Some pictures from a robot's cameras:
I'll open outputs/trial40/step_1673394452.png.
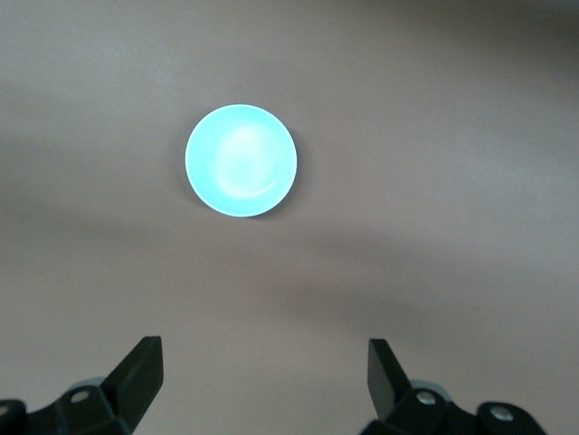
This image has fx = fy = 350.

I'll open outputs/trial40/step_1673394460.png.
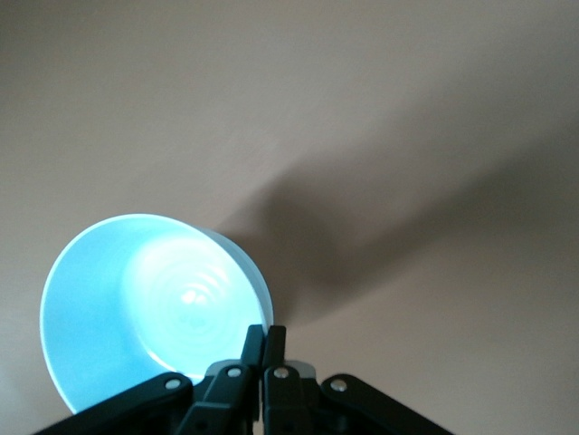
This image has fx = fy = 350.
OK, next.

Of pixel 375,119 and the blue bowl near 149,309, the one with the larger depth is pixel 375,119.
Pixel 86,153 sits 32.6 cm from the camera.
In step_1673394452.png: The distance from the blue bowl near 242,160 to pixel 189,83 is 10.6 cm.
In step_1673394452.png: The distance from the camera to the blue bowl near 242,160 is 40.9 cm.
